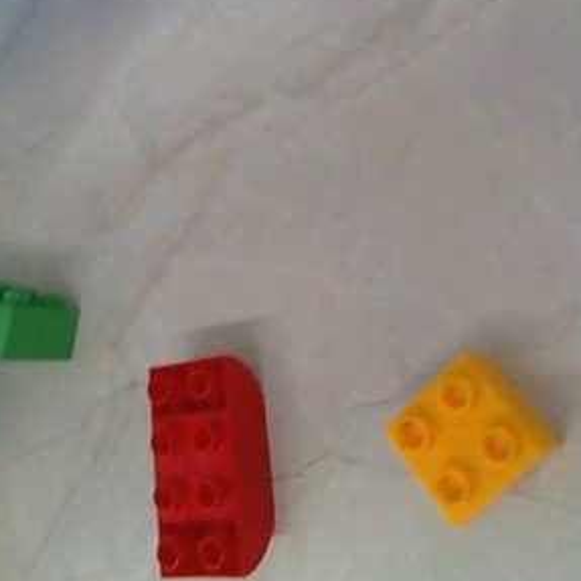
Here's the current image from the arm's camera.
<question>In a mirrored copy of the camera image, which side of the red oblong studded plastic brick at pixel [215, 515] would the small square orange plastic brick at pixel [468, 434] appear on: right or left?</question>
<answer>left</answer>
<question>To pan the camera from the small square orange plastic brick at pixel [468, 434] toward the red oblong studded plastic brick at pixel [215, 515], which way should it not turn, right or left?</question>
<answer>right</answer>
